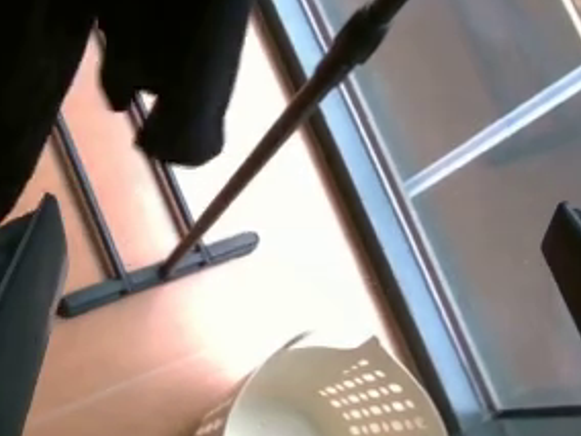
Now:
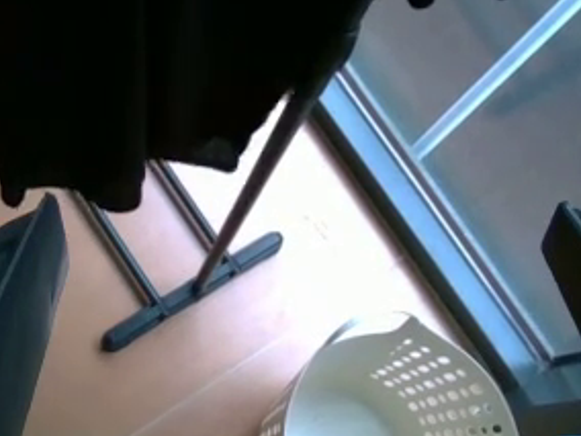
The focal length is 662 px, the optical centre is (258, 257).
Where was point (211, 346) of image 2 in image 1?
[167, 332]
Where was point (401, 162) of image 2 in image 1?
[391, 194]
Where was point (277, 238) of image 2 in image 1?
[253, 238]
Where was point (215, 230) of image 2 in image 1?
[194, 217]
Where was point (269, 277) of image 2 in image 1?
[237, 274]
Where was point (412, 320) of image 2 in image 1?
[372, 340]
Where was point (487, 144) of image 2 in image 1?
[474, 191]
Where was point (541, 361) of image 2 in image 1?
[486, 411]
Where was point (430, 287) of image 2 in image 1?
[393, 318]
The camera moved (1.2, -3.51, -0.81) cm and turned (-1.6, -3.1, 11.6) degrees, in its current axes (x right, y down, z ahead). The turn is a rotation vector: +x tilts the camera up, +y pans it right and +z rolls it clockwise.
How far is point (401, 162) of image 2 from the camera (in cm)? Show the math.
In image 1: (391, 194)
Lens distortion: small
With the camera's turn undone = (391, 194) rotated by (1.6, 3.1, -11.6) degrees = (411, 145)
Disparity in y = 145 − 162 = -17 px
Pixels from centre = 145 − 257 = -112 px
Depth = (focal length × move down − pixels from centre × move ahead) ÷ disparity = (662 × (-3.51) − (-112) × (-0.81)) ÷ (-17) = (-2323.62 − 90.72) ÷ (-17) = -2414.34 ÷ (-17) = 142.0 cm
